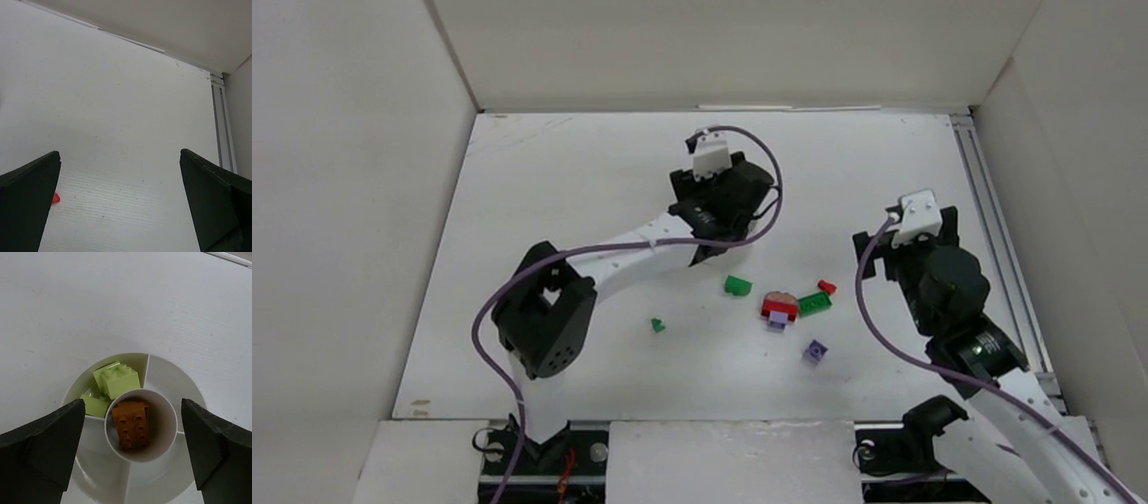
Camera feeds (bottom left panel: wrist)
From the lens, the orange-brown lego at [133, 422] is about 8.1 inches away.
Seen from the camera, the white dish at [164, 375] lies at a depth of 9.0 inches.
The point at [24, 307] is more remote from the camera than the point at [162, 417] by 4.7 inches.
